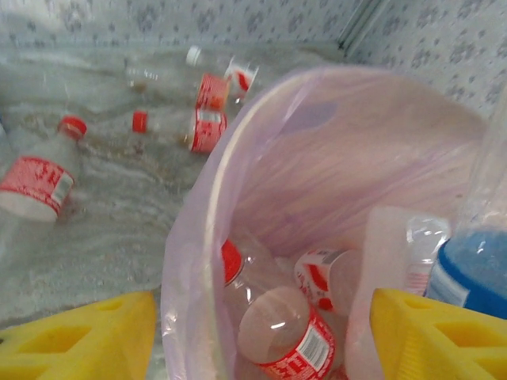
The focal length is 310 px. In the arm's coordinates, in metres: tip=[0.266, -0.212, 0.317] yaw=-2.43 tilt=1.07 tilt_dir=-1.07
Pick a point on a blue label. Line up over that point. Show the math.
Blue label: at (449, 286)
Going straight down, the gripper lands at: (160, 369)
Error right in the picture: about 0.082 m
Error up in the picture: about 0.016 m
Picture right, in the arm's axes = (cos(yaw), sin(yaw)) = (cos(-2.43), sin(-2.43)) = (-0.757, -0.653)
Picture up, in the arm's axes = (-sin(yaw), cos(yaw)) = (0.653, -0.757)
Move = error right * picture right + error up * picture up = 0.082 * (-0.757, -0.653) + 0.016 * (0.653, -0.757) = (-0.052, -0.066) m
Goal = tip + move = (0.266, -0.212) + (-0.052, -0.066) = (0.214, -0.278) m
Length of the move = sqrt((-0.052)^2 + (-0.066)^2) = 0.084 m
Already lined up (within 0.02 m)? 0.084 >= 0.02, so no
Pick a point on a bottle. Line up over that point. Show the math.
Bottle: at (36, 186)
Going straight down, the gripper lands at: (160, 369)
Error right in the picture: about -0.160 m
Error up in the picture: about 0.155 m
Picture right, in the arm's axes = (cos(yaw), sin(yaw)) = (cos(-2.43), sin(-2.43)) = (-0.757, -0.653)
Picture up, in the arm's axes = (-sin(yaw), cos(yaw)) = (0.653, -0.757)
Move = error right * picture right + error up * picture up = -0.160 * (-0.757, -0.653) + 0.155 * (0.653, -0.757) = (0.222, -0.013) m
Goal = tip + move = (0.266, -0.212) + (0.222, -0.013) = (0.488, -0.225) m
Length of the move = sqrt(0.222^2 + (-0.013)^2) = 0.222 m
Already lined up (within 0.02 m)? 0.222 >= 0.02, so no
